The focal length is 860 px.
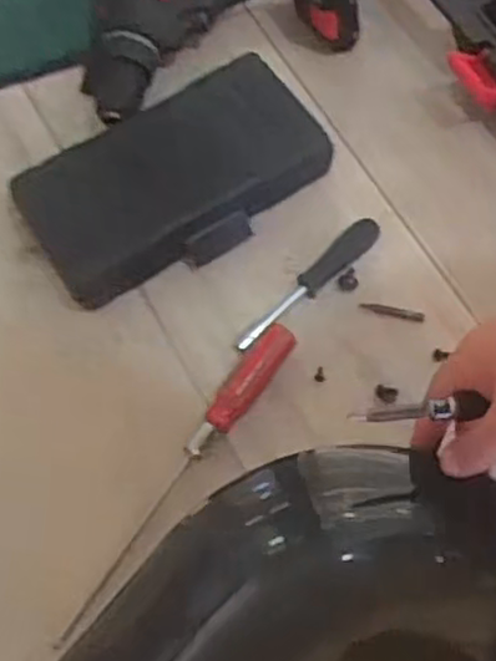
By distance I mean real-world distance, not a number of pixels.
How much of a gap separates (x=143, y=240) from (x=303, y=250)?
0.389 feet

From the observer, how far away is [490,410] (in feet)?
1.290

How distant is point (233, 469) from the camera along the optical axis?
58.6 centimetres

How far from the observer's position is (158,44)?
713 millimetres

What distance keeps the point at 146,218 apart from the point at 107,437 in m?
0.160

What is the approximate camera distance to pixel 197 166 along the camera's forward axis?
640 millimetres

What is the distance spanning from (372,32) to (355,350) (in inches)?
11.78

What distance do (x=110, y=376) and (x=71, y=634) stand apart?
17.9cm

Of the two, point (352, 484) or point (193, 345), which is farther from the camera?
point (193, 345)

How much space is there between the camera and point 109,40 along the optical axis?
689 mm

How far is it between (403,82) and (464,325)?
0.229 metres

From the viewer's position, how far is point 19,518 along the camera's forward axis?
609mm

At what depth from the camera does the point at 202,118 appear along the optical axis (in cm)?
65.6

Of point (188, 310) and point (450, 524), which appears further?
point (188, 310)

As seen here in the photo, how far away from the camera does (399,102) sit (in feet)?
2.337

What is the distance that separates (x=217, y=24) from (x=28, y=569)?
454 mm

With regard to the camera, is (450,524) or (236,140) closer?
(450,524)

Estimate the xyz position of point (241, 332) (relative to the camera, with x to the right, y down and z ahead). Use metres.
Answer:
(-0.004, 0.002, 0.636)

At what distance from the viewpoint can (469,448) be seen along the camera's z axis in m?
0.407

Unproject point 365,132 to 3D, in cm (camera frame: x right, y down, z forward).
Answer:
(9.6, -15.9, 69.1)

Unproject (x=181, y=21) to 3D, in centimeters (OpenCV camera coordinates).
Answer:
(-5.2, -25.0, 71.5)
